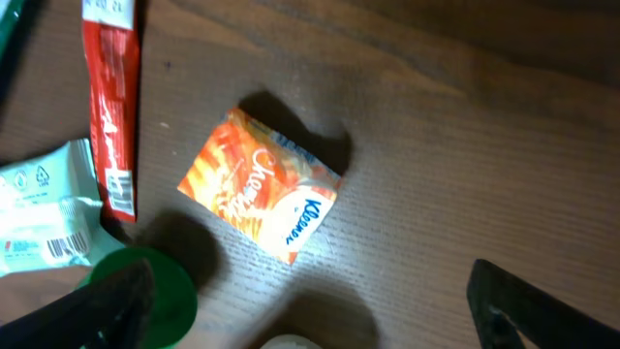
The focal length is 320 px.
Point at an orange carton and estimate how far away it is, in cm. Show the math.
Position in the image: (257, 179)
Opposite edges: (205, 144), (319, 223)
Apparent span = sqrt((319 - 205)**2 + (223 - 144)**2) = 139 px
True span ~ 6.8 cm
Depth = focal length * true span / apparent span = 320 * 6.8 / 139 = 15.7 cm
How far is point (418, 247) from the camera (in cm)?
18.0
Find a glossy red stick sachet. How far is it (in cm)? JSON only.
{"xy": [108, 30], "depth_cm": 16.5}
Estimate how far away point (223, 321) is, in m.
0.219
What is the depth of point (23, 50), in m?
0.194
